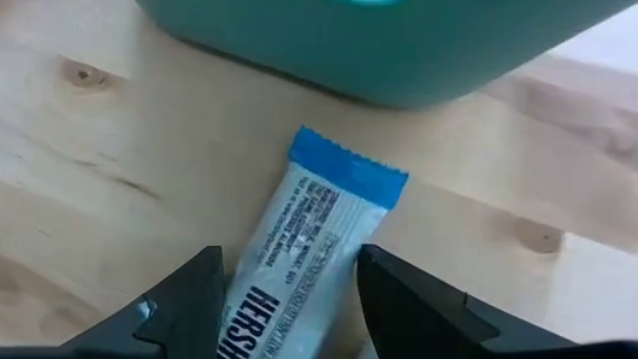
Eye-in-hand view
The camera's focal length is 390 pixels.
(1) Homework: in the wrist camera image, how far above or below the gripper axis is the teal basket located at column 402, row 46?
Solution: Up: 5.7 cm
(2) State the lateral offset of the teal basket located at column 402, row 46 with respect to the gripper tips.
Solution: Right: 1.8 cm
